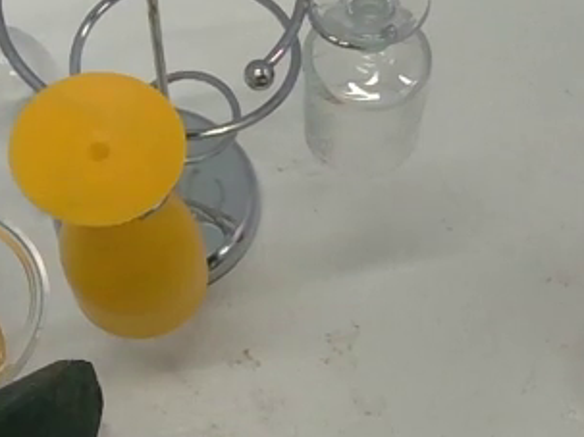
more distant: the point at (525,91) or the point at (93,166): the point at (525,91)
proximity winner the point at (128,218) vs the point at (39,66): the point at (128,218)
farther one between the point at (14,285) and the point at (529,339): the point at (529,339)
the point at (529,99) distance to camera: 69.6 cm
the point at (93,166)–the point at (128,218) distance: 3.0 cm
